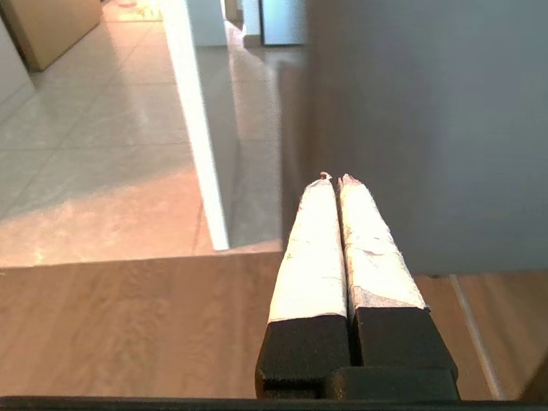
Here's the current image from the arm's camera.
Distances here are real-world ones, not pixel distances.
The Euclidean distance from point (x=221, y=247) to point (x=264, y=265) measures 5.3 inches.
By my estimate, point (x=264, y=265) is 39.9 inches from the camera.
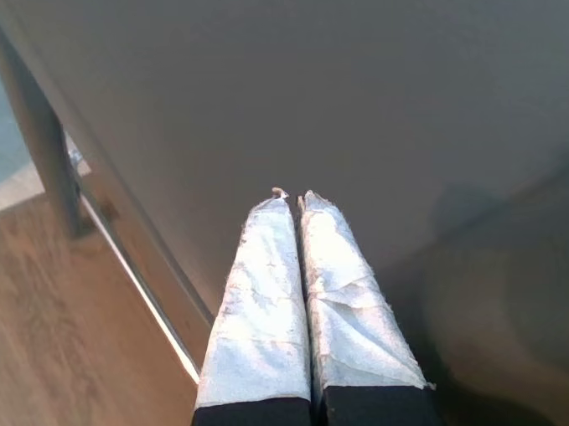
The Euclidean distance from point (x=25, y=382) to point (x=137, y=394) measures 6.1 inches.
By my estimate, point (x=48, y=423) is 27.7 inches from the camera.
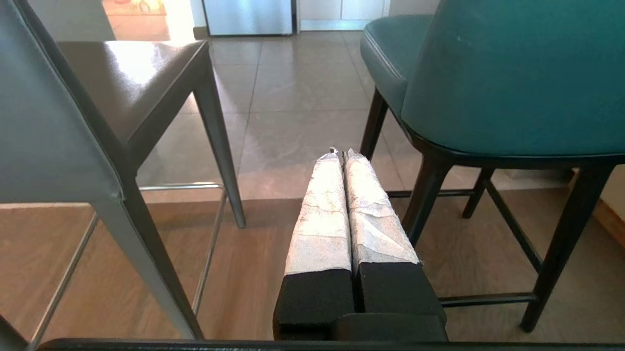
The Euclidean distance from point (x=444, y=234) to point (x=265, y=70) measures 55.1 inches.
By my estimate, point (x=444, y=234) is 38.6 inches from the camera.
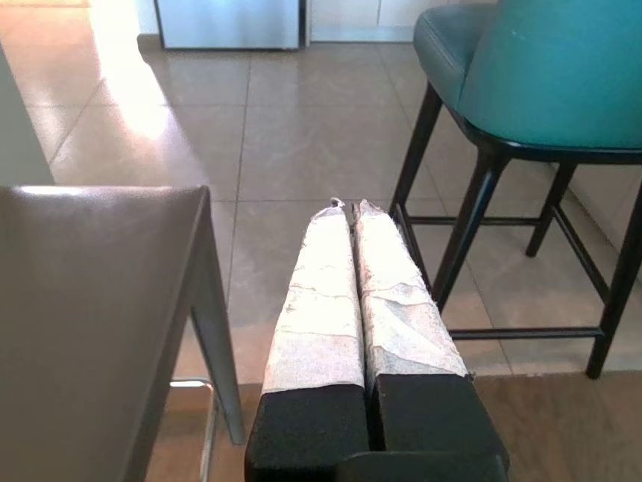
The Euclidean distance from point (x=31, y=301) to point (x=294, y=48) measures 81.4 inches.
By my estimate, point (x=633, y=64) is 20.8 inches from the camera.
